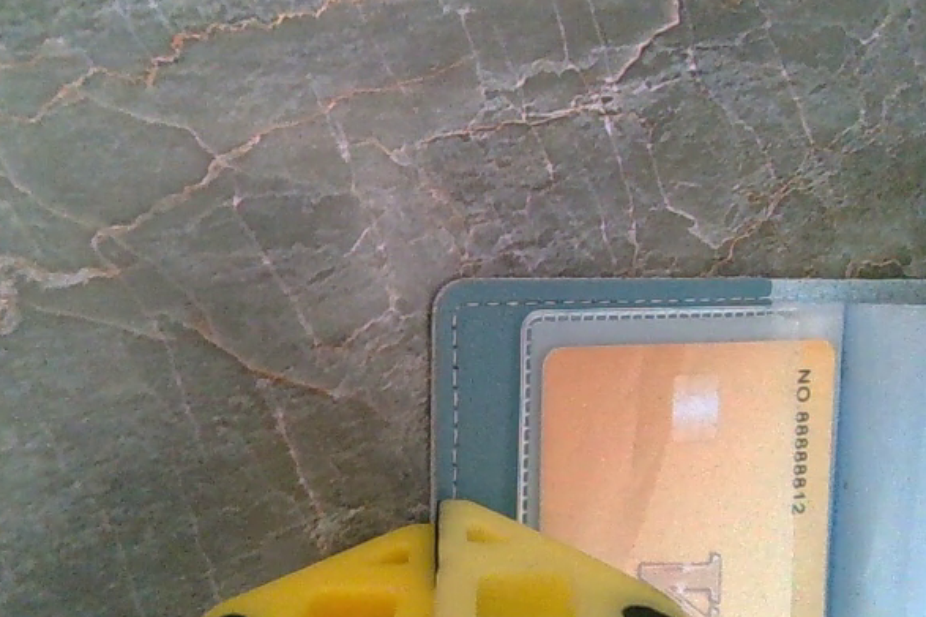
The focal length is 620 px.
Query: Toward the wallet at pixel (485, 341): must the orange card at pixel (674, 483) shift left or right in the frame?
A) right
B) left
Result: B)
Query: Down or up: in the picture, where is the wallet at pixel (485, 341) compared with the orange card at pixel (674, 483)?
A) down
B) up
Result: B)
